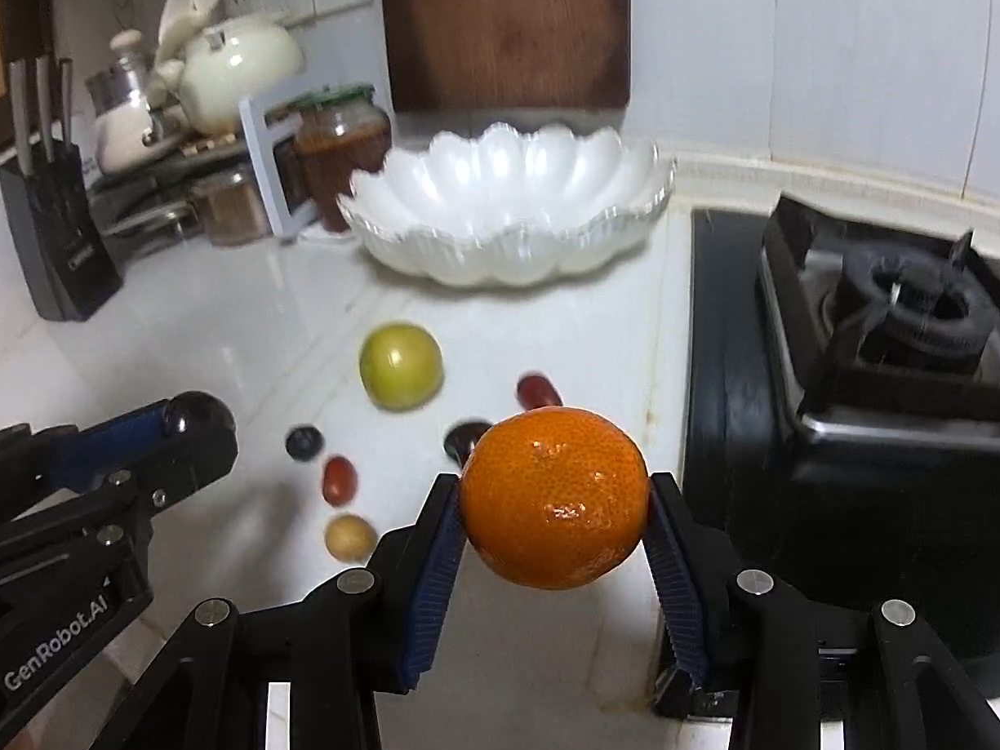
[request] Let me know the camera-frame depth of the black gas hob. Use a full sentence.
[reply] The camera sees the black gas hob at a depth of 8 inches.
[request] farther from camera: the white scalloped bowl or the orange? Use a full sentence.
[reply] Between the white scalloped bowl and the orange, the more distant from the lens is the white scalloped bowl.
